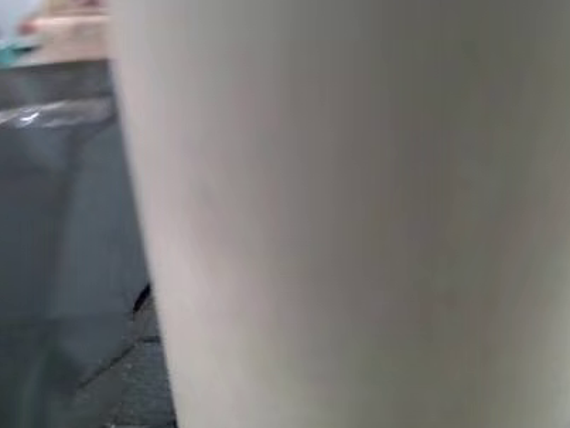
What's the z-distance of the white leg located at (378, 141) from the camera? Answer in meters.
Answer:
0.047
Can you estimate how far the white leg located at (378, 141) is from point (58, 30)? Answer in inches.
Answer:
44.9
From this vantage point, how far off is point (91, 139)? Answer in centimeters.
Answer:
52.6
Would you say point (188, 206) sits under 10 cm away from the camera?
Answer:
Yes.
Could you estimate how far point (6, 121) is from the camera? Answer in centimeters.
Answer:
57.3
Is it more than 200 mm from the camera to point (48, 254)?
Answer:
Yes.
